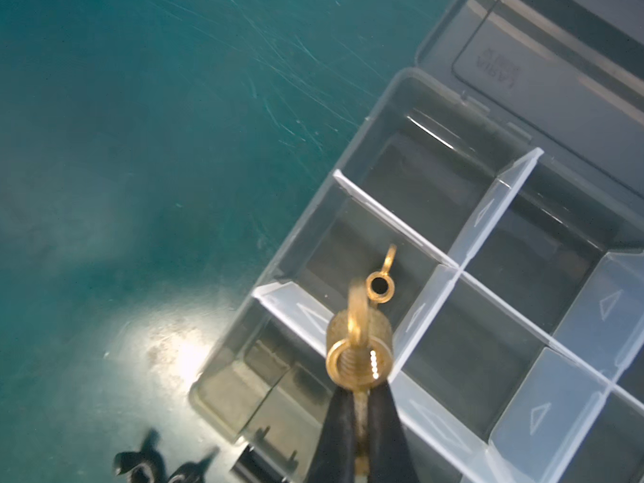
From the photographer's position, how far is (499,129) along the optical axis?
0.493 ft

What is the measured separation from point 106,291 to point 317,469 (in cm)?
22.6

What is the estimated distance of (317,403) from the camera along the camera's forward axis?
204 millimetres

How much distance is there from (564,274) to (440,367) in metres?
0.09

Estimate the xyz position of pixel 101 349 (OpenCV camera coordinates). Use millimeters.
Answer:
(-150, 68, 234)

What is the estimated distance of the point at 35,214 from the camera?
250 millimetres

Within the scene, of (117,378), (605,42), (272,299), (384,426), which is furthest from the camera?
(117,378)

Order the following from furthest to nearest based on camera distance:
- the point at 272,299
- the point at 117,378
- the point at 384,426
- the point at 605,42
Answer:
the point at 117,378 > the point at 605,42 > the point at 272,299 > the point at 384,426

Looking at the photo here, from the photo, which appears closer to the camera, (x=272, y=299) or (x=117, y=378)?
(x=272, y=299)

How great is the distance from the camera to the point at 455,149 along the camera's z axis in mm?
193

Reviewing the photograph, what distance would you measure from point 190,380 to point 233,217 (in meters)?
0.10

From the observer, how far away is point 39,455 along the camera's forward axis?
0.779ft

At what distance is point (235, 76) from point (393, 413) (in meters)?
0.22

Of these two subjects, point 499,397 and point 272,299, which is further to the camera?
point 499,397

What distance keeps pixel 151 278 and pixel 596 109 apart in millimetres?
301

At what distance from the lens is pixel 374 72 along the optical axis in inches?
8.19

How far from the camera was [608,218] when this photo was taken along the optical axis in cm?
15.5

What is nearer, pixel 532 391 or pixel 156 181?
pixel 532 391

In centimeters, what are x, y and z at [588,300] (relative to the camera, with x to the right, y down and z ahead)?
(14.6, 3.0, 16.6)

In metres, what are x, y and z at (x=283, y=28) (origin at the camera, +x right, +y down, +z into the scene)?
(-0.027, -0.140, 0.222)

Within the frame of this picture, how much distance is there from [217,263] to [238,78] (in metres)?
0.12

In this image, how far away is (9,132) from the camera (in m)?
0.26

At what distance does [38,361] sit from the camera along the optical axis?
0.794 ft
